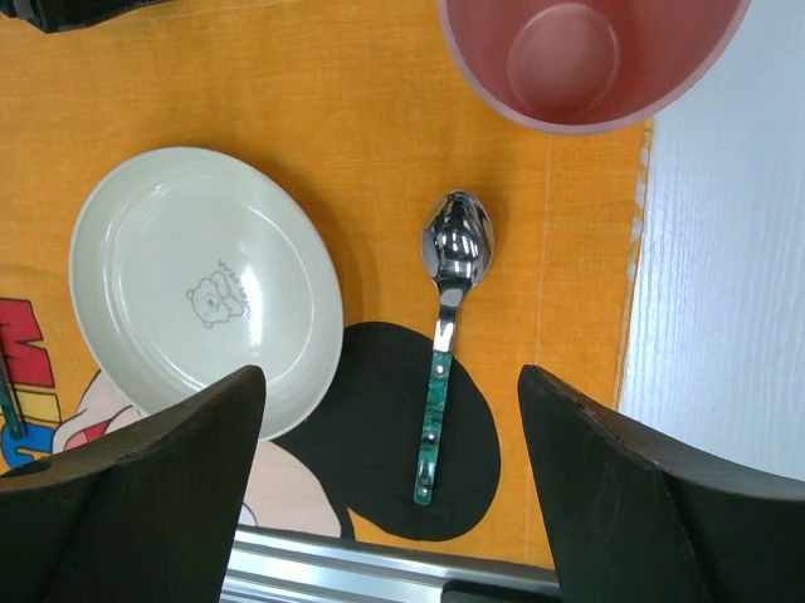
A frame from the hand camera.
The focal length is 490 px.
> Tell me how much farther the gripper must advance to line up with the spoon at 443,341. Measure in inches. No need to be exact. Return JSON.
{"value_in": 4}
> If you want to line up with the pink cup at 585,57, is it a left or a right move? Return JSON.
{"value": "right"}
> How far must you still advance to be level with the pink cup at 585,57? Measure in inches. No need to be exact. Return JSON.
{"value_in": 7}
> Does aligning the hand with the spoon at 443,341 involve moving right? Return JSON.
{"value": true}
